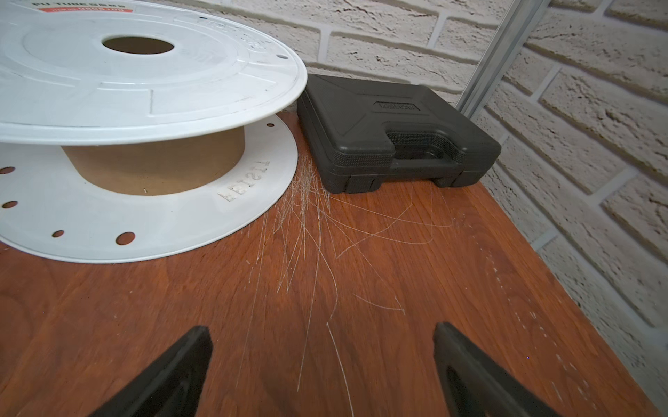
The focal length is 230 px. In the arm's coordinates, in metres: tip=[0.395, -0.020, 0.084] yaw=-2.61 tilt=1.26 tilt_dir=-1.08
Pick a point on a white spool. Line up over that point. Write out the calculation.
White spool: pixel (82, 93)
Spot straight below the gripper: (308, 380)
Error right in the picture ≈ -0.152 m
Error up in the picture ≈ 0.109 m
Picture right, in the arm's axes = (cos(yaw), sin(yaw)) = (cos(-2.61), sin(-2.61)) = (-0.862, -0.507)
Picture up, in the arm's axes = (-sin(yaw), cos(yaw)) = (0.507, -0.862)
Move = error right × picture right + error up × picture up = -0.152 × (-0.862, -0.507) + 0.109 × (0.507, -0.862) = (0.186, -0.017) m
Goal = tip + move = (0.395, -0.020) + (0.186, -0.017) = (0.581, -0.037) m
Length of the move = √(0.186² + (-0.017)²) = 0.187 m
Already lined up (within 0.02 m)? 0.187 ≥ 0.02, so no
